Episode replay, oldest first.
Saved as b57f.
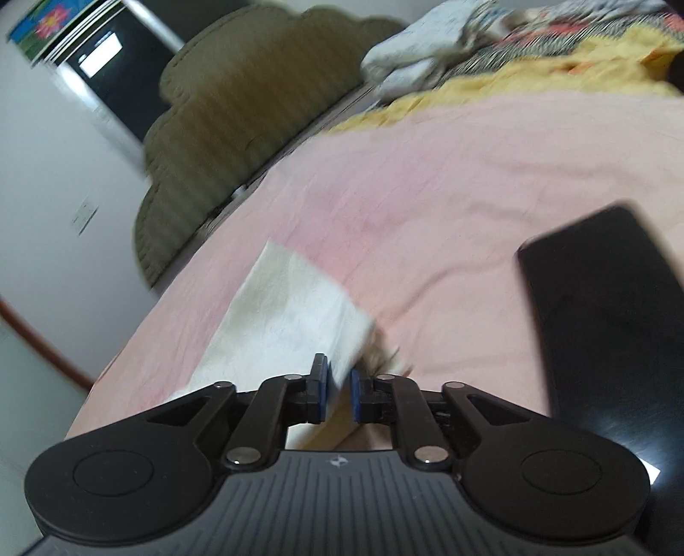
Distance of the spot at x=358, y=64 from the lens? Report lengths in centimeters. The distance from the camera to the spot at x=358, y=64 is 162.2 centimetres.
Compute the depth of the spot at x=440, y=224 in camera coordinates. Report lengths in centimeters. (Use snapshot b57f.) In camera coordinates, the spot at x=440, y=224 has a depth of 20.8 centimetres.
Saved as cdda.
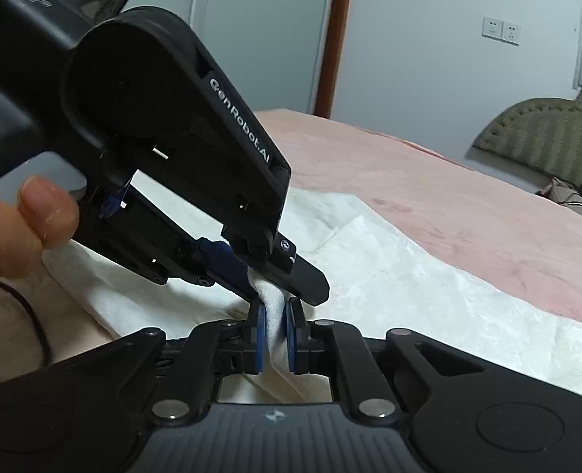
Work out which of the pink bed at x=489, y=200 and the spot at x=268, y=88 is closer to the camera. Of the pink bed at x=489, y=200 and the spot at x=268, y=88, the camera is closer to the pink bed at x=489, y=200.
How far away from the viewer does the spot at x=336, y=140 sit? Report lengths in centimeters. Measured from the camera, the spot at x=336, y=140 is 73.2 centimetres away.
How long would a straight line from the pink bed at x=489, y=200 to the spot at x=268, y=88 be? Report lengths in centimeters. The straight-line distance between the pink bed at x=489, y=200 and the spot at x=268, y=88 is 111.0 centimetres.
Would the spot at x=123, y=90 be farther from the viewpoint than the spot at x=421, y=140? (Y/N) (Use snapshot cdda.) N
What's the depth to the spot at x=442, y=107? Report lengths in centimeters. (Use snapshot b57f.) From the look of it, the spot at x=442, y=107 is 35.4 centimetres from the camera.
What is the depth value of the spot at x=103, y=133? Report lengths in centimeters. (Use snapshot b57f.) In camera coordinates, the spot at x=103, y=133 has a depth of 114.5 centimetres.
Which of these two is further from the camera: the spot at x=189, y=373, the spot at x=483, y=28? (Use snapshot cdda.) Depth comparison of the spot at x=189, y=373 and the spot at x=483, y=28: the farther is the spot at x=483, y=28.
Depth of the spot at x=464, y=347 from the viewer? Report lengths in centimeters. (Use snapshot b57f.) The z-distance from the camera to the spot at x=464, y=347 is 14.2 centimetres.
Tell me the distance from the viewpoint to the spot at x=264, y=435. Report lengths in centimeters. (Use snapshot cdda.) The spot at x=264, y=435 appears at a camera distance of 5.3 centimetres.
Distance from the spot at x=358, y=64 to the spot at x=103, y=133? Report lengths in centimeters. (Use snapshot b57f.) distance from the spot at x=103, y=133 to the spot at x=358, y=64 is roughly 156.6 centimetres
